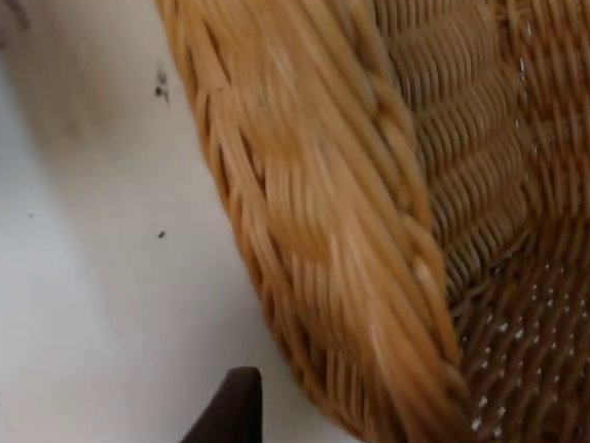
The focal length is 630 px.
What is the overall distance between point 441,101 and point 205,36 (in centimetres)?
11.2

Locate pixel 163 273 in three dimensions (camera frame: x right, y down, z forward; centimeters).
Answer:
(-3.0, 1.2, 14.5)

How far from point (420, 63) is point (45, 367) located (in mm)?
154

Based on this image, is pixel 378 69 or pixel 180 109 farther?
pixel 180 109

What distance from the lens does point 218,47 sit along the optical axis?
0.438 ft

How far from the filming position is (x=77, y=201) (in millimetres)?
132

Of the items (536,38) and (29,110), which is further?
(536,38)

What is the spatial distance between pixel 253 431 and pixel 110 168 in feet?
0.228

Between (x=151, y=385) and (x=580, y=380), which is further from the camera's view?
(x=580, y=380)

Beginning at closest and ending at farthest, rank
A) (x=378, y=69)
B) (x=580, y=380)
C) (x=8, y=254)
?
1. (x=378, y=69)
2. (x=8, y=254)
3. (x=580, y=380)

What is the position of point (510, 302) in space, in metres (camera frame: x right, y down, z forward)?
(0.075, 0.028, 0.221)

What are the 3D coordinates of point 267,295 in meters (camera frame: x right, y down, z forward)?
(-0.007, 0.019, 0.160)

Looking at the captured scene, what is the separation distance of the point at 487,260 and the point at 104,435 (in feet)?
0.502

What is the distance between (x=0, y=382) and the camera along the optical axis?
11.9 cm

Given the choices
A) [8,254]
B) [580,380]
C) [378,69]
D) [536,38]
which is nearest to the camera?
[378,69]

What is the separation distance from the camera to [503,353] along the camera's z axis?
0.199 metres

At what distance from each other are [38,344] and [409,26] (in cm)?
15.5

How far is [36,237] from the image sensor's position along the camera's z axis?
12.5cm

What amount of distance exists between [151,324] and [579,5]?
0.629 feet

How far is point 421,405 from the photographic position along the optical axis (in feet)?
0.346

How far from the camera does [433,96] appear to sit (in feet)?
0.718

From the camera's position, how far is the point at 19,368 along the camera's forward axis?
0.397 ft

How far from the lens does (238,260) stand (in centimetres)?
16.1
